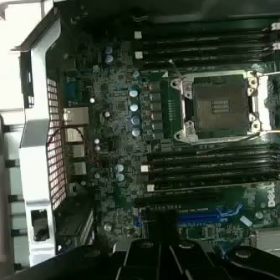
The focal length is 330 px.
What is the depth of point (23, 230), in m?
0.37
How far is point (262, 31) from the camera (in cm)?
34.6
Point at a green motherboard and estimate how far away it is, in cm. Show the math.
Pixel: (225, 130)
Edges: (202, 23), (215, 248)
Span in pixels = √((215 − 202)² + (248 − 23)²) = 225 px
Real span ≈ 24.2 cm
Distance = focal length × real span / span in pixels = 330 × 24.2 / 225 = 35.5 cm
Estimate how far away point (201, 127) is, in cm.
35.0
